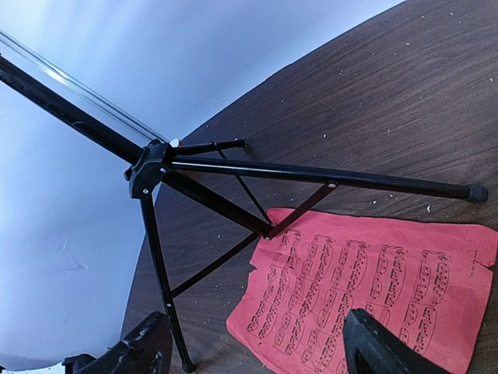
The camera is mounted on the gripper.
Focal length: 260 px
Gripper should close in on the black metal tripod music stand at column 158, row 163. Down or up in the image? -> up
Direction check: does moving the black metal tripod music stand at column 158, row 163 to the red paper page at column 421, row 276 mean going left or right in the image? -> right
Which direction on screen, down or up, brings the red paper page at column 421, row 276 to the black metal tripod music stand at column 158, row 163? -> up
